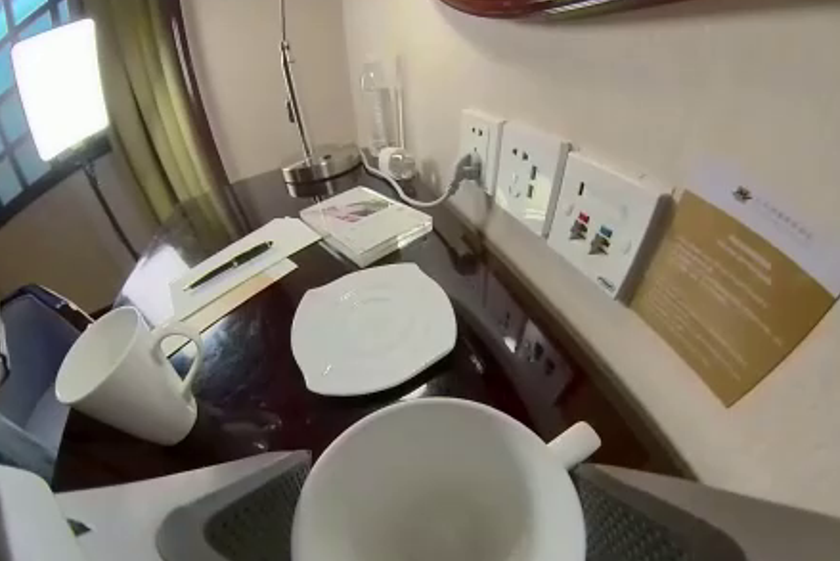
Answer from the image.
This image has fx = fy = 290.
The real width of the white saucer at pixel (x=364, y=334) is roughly 141 millimeters.
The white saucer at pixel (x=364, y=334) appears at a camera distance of 243 millimeters.
